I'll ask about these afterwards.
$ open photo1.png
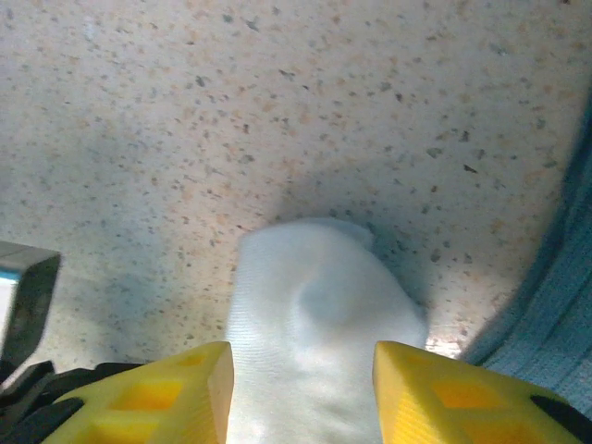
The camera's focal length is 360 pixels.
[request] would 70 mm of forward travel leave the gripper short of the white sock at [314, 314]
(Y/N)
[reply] N
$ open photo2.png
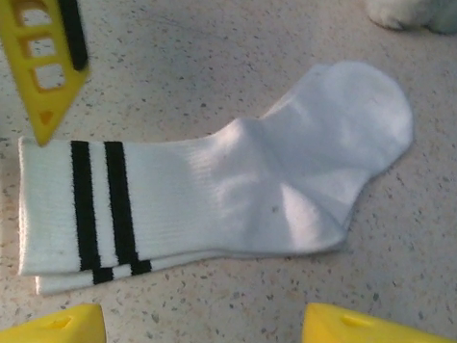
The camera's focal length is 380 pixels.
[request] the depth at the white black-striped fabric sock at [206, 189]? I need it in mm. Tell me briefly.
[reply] About 219 mm.
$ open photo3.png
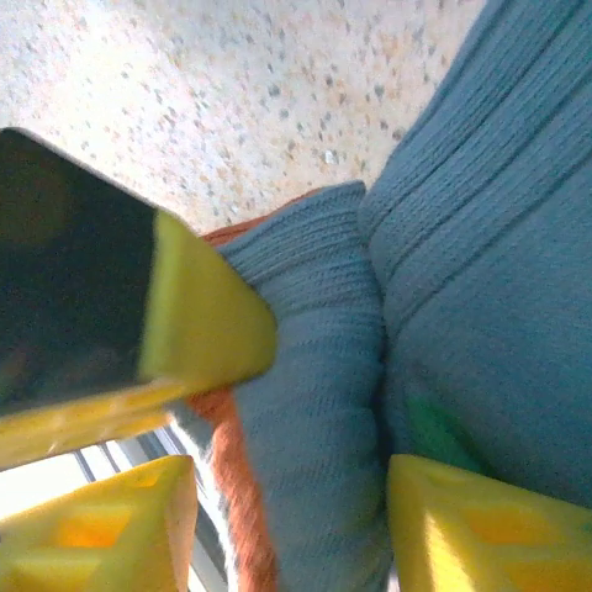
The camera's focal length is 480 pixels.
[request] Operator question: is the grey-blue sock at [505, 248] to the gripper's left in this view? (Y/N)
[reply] N
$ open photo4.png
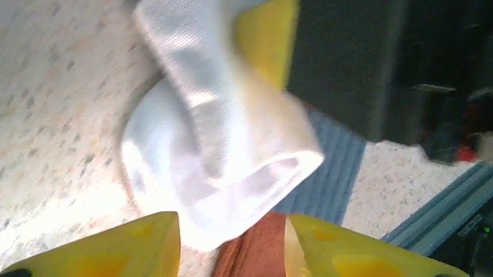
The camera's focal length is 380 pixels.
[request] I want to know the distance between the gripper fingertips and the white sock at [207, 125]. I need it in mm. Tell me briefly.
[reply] About 61 mm straight-line.
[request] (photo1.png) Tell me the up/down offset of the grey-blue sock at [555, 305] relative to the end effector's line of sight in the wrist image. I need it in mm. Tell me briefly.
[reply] 8 mm up relative to the gripper axis.
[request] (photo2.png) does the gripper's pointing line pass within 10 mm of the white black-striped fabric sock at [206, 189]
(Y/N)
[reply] N
